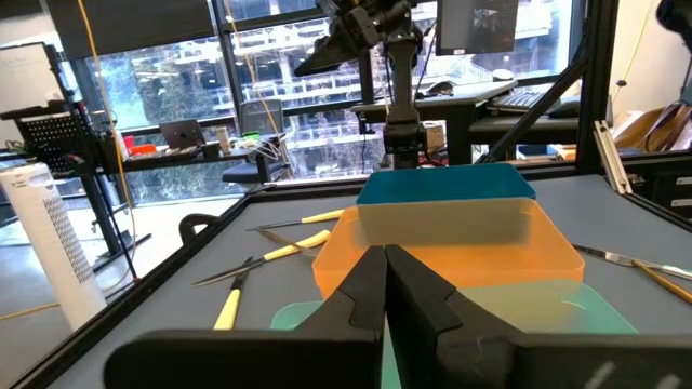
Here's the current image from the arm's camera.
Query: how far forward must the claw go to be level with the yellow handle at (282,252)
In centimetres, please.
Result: roughly 37.7 centimeters
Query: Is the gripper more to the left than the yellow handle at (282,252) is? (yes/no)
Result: no
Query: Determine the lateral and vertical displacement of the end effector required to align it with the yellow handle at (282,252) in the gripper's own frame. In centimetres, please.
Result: 11.3 centimeters to the left, then 20.4 centimeters down
